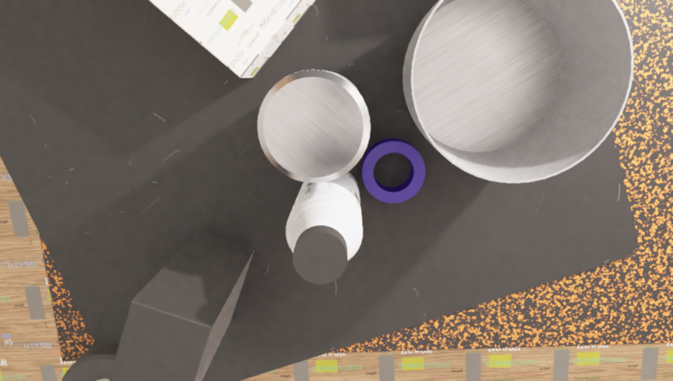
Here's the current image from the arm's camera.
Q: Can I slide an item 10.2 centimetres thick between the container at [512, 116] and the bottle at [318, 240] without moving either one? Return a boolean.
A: False
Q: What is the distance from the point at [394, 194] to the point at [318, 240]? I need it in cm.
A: Around 14.5 centimetres.
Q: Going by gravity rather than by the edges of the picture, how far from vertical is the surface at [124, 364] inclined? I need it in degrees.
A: Around 90°.
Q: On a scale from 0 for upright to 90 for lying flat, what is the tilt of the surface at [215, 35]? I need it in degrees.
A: Around 90°.
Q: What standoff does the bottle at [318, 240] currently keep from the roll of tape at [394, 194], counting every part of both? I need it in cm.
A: Around 0.6 centimetres.
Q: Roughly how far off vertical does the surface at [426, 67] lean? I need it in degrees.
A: Around 90°.
